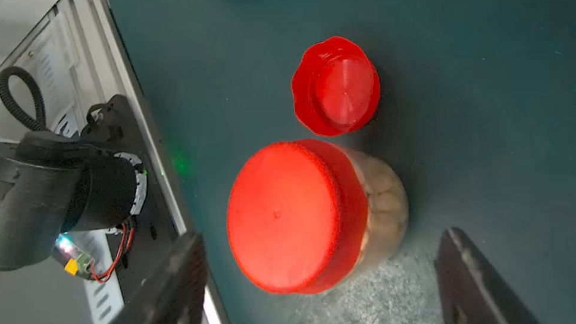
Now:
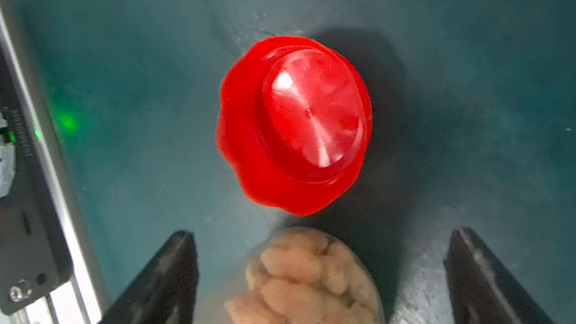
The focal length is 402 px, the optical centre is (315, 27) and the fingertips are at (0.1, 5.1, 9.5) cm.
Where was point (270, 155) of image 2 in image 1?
[321, 118]
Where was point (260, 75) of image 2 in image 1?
[314, 73]
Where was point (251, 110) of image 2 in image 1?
[310, 94]
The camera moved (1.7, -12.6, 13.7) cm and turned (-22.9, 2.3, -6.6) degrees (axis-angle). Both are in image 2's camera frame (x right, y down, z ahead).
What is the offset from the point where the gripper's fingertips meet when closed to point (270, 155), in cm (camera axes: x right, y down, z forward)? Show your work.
Match in image 1: (321, 118)
Lens distortion: small
With the camera's turn undone = (321, 118) rotated by (22.9, -2.3, 6.6) degrees = (304, -45)
Parallax in y = -45 − 155 = -200 px
Pixels from centre = -45 − 27 = -72 px
Depth = (focal length × move down − pixels from centre × move ahead) / parallax = (402 × (-12.6) − (-72) × 13.7) / (-200) = (-5065.2 − (-986.4)) / (-200) = -4078.8 / (-200) = 20.4 cm
Right of the camera ≈ -2.3 cm
Down from the camera ≈ 6.1 cm
From the fingertips = (right, down, depth) − fingertips = (-2.3, 6.1, 20.4) − (0.1, 5.1, 9.5) = (-2.4, 1.0, 10.9) cm
Would closing now pinch that exact spot? no
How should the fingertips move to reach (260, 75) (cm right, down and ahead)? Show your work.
Match in image 1: (314, 73)
Lens distortion: small
With the camera's turn undone = (314, 73) rotated by (22.9, -2.3, 6.6) degrees = (301, -92)
Parallax in y = -92 − 75 = -167 px
Pixels from centre = -92 − 27 = -119 px
Depth = (focal length × move down − pixels from centre × move ahead) / parallax = (402 × (-12.6) − (-119) × 13.7) / (-167) = (-5065.2 − (-1630.3)) / (-167) = -3434.9 / (-167) = 20.6 cm
Right of the camera ≈ -2.8 cm
Down from the camera ≈ 2.3 cm
From the fingertips = (right, down, depth) − fingertips = (-2.8, 2.3, 20.6) − (0.1, 5.1, 9.5) = (-2.9, -2.8, 11.1) cm
Would closing now pinch that exact spot? no
